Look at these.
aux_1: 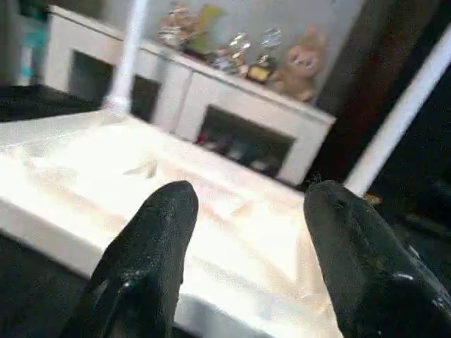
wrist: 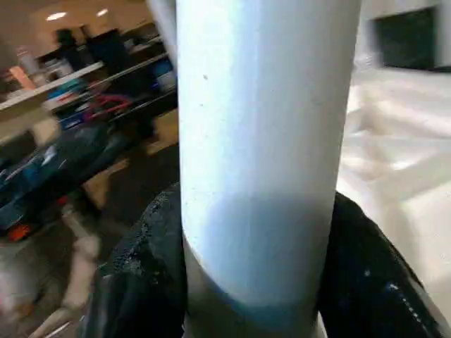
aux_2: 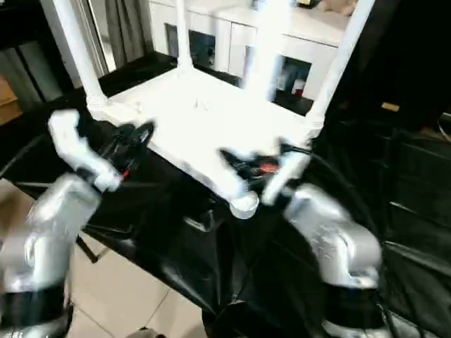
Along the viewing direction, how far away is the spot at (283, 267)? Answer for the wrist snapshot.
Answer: 6.6 cm
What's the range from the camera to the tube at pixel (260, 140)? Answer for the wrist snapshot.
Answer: 5.7 cm
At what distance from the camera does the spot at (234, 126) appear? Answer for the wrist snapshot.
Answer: 5.7 cm
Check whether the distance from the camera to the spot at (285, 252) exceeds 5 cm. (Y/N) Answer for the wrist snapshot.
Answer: Y
